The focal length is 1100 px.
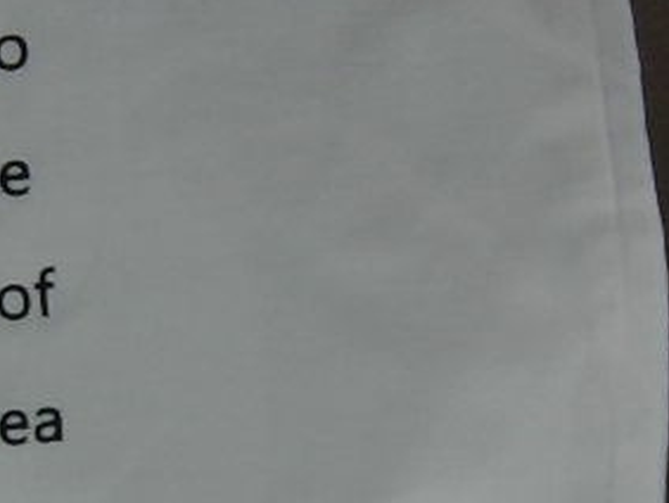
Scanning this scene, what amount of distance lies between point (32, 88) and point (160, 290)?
42 millimetres

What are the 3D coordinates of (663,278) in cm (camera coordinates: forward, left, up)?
(18.3, -5.4, -0.5)

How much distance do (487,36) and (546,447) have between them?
2.73 inches

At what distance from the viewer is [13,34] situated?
19.5 centimetres

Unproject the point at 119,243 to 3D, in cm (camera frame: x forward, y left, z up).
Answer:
(18.9, 3.7, 0.1)

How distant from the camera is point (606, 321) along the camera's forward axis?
183 millimetres

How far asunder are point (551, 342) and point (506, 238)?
19 mm

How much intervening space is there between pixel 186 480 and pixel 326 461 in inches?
0.96

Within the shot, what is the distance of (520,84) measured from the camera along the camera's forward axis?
187 mm

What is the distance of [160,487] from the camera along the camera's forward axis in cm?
18.5

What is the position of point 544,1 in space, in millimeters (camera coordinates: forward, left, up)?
(189, -35, 41)

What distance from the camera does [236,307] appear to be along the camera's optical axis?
0.613 feet

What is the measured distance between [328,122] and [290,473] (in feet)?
0.196

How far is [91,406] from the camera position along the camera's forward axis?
18.7 centimetres

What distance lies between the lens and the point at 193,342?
0.187m

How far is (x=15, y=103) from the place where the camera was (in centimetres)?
19.3

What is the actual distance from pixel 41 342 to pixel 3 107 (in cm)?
4.1

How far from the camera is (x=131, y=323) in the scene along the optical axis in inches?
7.40
